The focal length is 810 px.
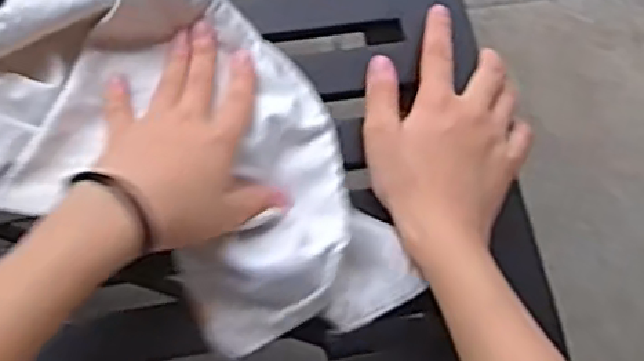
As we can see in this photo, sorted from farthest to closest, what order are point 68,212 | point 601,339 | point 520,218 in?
point 601,339 → point 520,218 → point 68,212

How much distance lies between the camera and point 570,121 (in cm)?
98.6

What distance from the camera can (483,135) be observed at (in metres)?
0.507

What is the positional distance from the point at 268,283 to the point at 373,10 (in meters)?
0.209

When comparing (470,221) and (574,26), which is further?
(574,26)

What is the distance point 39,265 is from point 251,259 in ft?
0.404

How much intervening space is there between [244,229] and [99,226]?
9.8 cm

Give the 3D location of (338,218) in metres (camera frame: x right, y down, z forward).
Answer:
(0.009, 0.022, 0.479)

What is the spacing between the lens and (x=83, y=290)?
0.382 m

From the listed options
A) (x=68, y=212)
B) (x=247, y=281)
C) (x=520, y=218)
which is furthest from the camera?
(x=520, y=218)

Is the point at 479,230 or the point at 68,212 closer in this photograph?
the point at 68,212

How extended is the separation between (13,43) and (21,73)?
0.077ft

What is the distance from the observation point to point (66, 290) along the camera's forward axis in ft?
1.241

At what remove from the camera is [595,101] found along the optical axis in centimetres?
97.9

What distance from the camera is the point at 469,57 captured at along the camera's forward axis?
54.1 centimetres

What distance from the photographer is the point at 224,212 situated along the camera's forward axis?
1.465ft

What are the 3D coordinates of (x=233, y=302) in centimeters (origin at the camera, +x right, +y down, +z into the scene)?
(-5.0, 6.9, 45.6)

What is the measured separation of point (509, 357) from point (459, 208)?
9.8 centimetres

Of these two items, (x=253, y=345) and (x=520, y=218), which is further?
(x=520, y=218)

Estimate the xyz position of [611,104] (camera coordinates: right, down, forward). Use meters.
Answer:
(0.336, -0.090, 0.985)

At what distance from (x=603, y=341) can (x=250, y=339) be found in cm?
60.7

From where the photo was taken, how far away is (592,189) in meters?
0.975

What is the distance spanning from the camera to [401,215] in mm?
487
